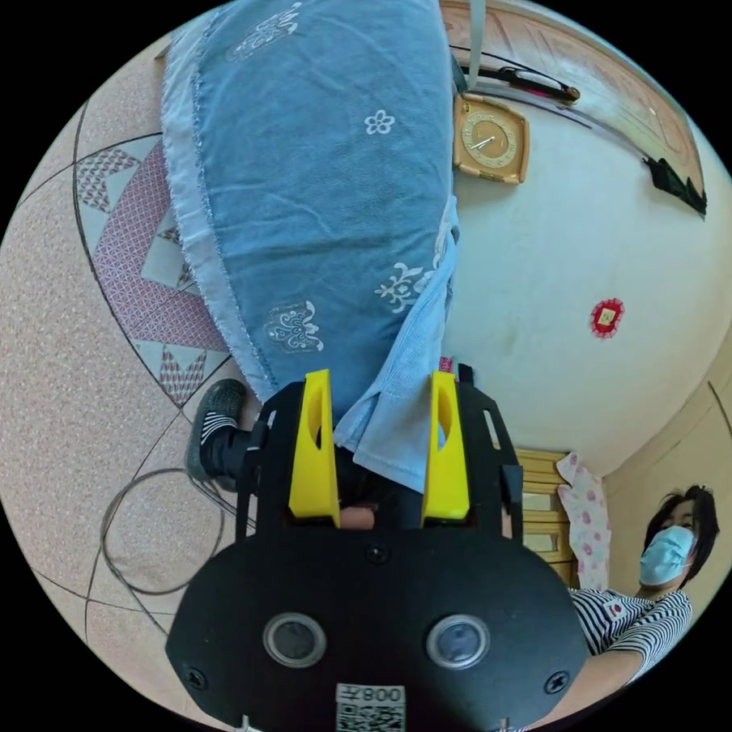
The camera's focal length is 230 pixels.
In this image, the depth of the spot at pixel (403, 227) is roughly 0.253 m.
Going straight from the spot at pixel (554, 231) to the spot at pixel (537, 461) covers 2.723 m.
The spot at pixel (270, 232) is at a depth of 0.290 m.
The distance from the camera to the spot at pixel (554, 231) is 1.074 m.
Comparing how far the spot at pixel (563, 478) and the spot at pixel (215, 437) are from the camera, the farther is the spot at pixel (563, 478).
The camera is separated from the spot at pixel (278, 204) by 0.259 m.
